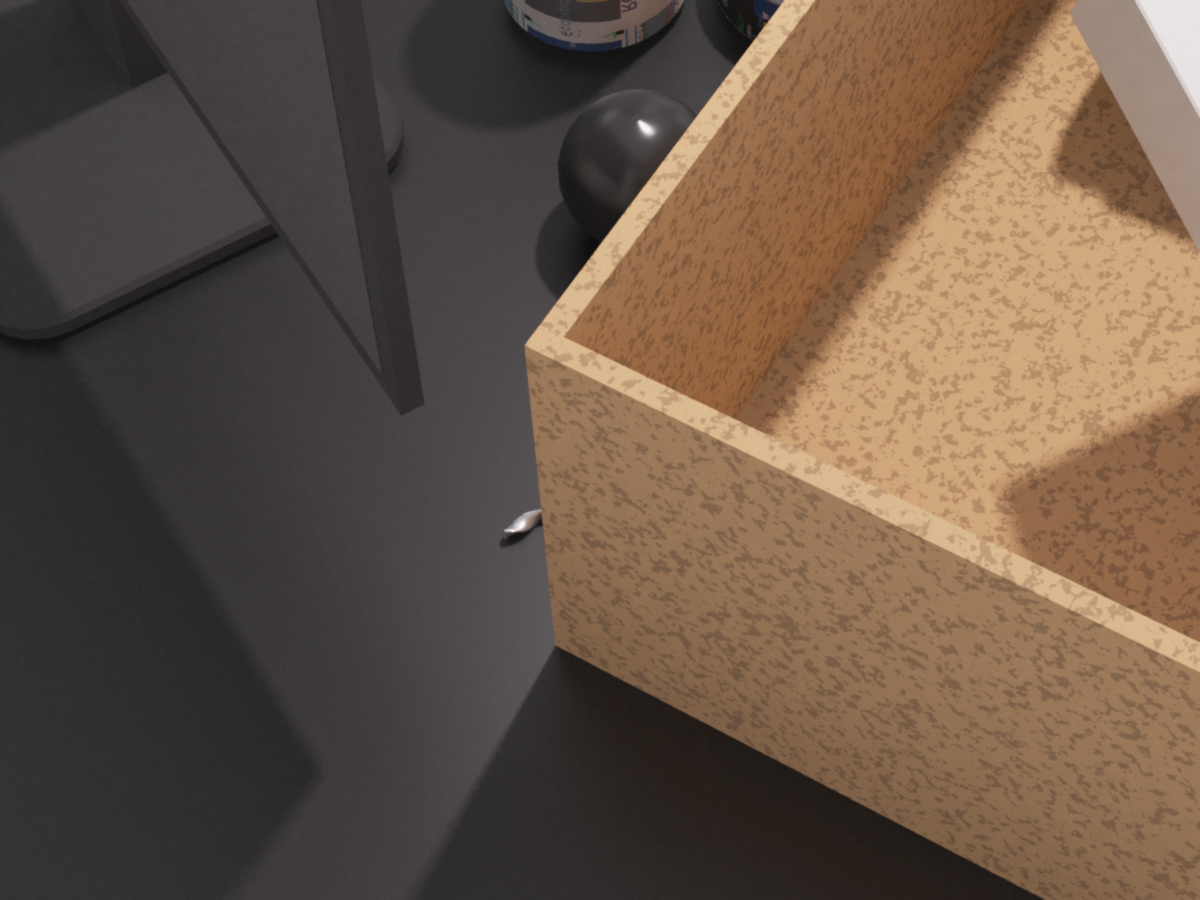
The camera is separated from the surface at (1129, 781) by 82 cm.
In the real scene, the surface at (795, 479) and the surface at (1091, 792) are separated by 13 cm, point to point.
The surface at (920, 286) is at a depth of 103 cm.
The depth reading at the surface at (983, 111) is 107 cm.
